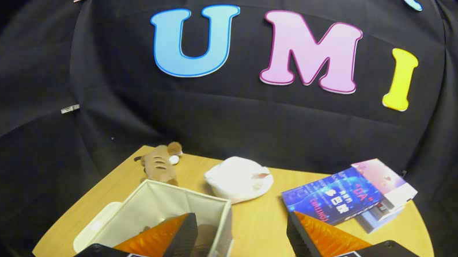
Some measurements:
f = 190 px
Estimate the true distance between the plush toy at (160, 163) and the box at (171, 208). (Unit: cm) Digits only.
25.7
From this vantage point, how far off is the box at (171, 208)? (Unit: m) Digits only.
0.374
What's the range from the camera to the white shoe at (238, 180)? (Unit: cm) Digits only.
45.5
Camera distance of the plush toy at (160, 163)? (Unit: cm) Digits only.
60.0
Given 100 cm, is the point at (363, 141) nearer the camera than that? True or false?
true
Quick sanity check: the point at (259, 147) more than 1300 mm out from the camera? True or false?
false
